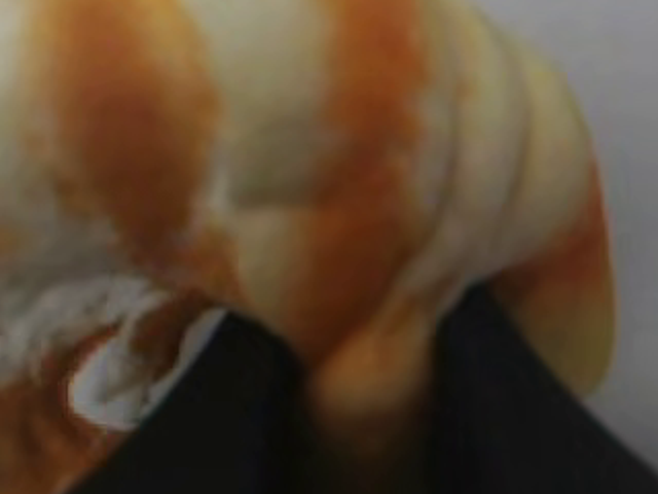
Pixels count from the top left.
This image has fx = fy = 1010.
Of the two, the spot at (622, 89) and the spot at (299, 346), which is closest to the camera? spot at (299, 346)
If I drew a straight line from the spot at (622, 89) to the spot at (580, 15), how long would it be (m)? 0.015
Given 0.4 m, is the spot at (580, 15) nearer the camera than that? Yes
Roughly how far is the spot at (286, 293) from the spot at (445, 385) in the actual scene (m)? 0.017
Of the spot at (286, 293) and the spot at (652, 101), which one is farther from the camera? spot at (652, 101)
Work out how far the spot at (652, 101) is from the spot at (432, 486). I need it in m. 0.088
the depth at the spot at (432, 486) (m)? 0.111
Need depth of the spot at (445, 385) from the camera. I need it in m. 0.096
